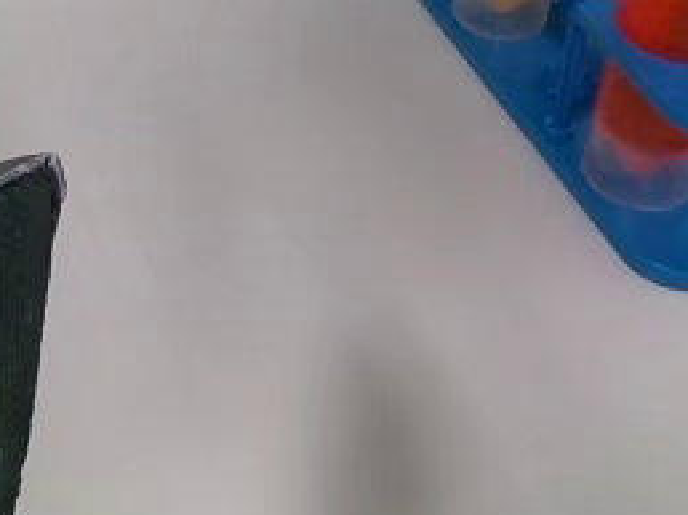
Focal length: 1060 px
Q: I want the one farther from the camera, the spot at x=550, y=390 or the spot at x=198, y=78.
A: the spot at x=198, y=78
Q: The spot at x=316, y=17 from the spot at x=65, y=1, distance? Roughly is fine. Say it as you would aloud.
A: seven centimetres
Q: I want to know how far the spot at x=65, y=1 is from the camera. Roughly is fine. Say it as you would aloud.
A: twenty-nine centimetres
